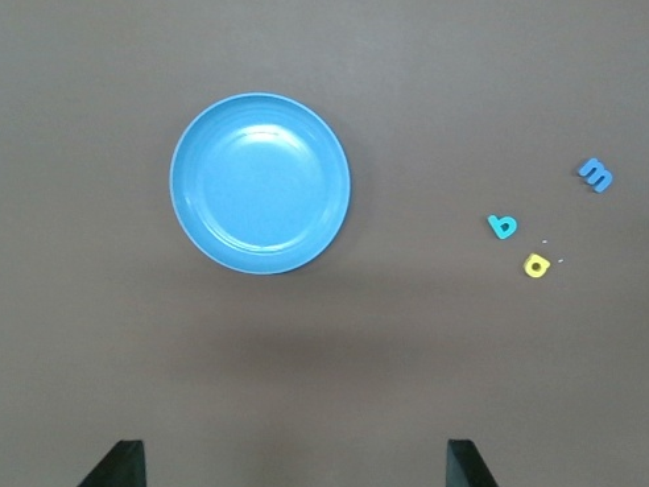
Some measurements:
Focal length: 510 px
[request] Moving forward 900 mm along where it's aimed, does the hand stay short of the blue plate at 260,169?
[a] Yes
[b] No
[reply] b
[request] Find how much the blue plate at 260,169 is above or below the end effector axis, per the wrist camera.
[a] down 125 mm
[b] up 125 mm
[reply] b
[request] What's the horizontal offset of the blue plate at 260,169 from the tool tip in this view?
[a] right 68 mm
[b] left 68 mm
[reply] b
